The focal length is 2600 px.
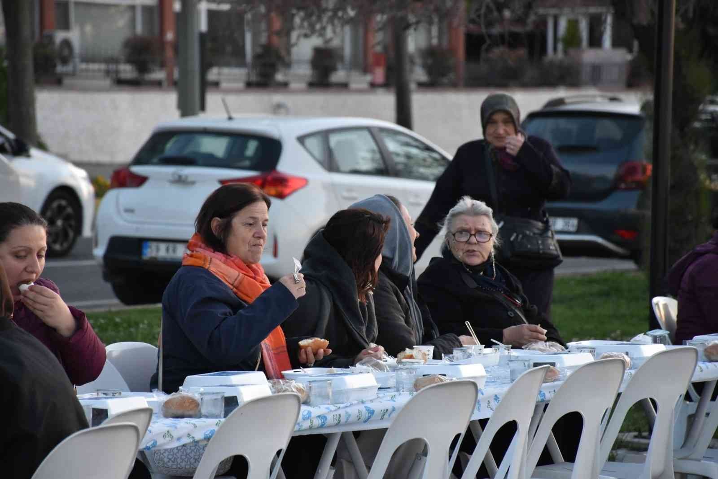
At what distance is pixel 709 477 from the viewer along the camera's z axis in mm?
10570

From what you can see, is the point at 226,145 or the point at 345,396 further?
the point at 226,145

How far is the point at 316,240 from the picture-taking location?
10555 millimetres

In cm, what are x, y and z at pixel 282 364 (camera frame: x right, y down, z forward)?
(-29, 47, 987)

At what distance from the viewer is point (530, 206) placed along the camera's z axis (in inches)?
552

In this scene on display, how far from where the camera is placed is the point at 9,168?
2673 centimetres

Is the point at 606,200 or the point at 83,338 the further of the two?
the point at 606,200

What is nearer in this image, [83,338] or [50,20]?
[83,338]

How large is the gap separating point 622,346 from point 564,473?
2.97ft

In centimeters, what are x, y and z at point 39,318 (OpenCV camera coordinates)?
(-104, 26, 843)

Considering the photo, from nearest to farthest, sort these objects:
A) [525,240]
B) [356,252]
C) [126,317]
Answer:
[356,252] < [525,240] < [126,317]

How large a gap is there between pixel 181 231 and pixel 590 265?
11340 mm

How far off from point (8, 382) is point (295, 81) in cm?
5737

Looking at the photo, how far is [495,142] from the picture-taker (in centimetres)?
1366

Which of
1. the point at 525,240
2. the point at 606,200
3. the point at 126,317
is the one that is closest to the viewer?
the point at 525,240

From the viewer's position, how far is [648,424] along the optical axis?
13.8m

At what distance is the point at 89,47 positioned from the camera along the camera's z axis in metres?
61.2

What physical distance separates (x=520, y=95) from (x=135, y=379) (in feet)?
185

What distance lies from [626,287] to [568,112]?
265cm

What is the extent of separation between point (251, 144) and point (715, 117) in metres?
4.23

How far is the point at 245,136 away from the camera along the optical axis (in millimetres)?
19937

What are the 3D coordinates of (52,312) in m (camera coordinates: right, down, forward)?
(-0.95, 0.23, 8.06)

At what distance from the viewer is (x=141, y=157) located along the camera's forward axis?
20.5 meters
